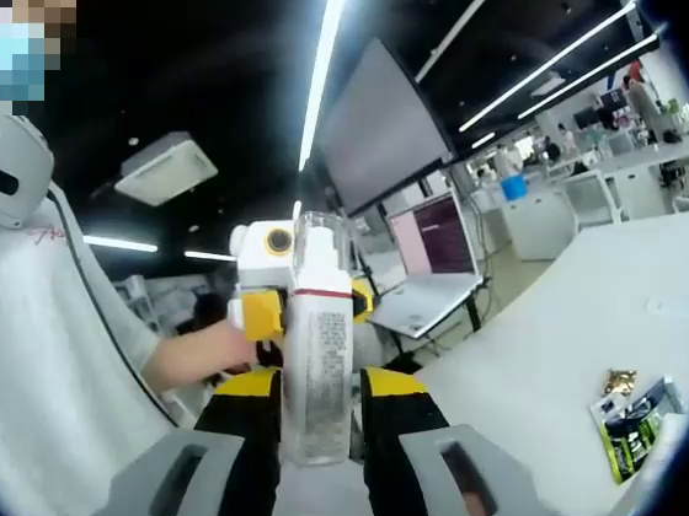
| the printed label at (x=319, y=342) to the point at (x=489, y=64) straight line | 448.6 centimetres. |
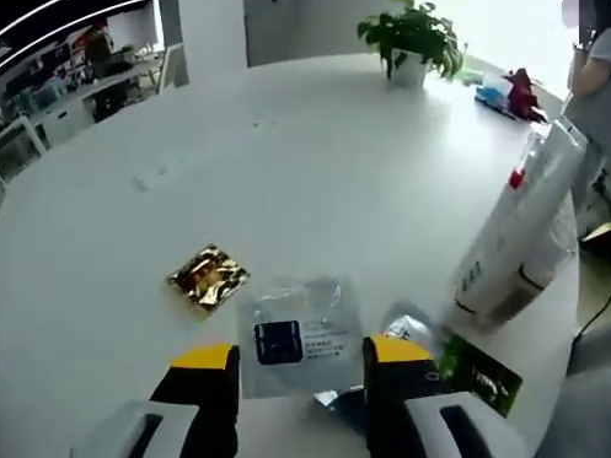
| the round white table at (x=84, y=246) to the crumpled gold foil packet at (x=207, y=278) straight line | 21.0 centimetres. |
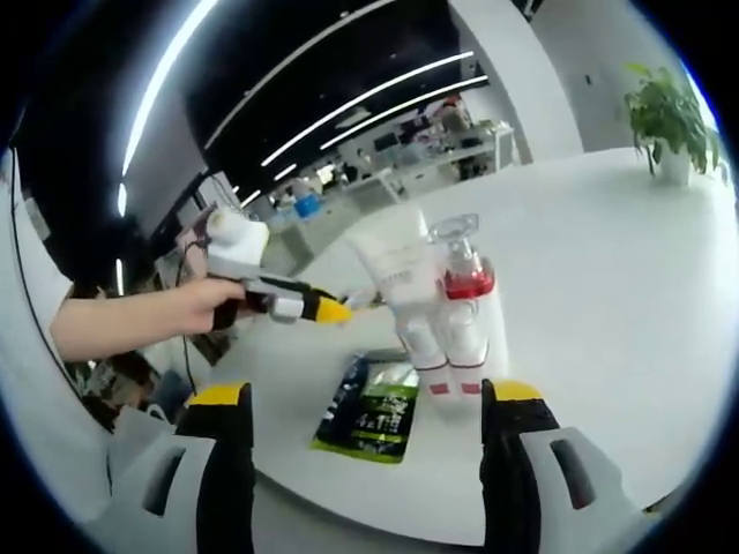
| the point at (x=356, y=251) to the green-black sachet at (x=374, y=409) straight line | 18.0 centimetres. |
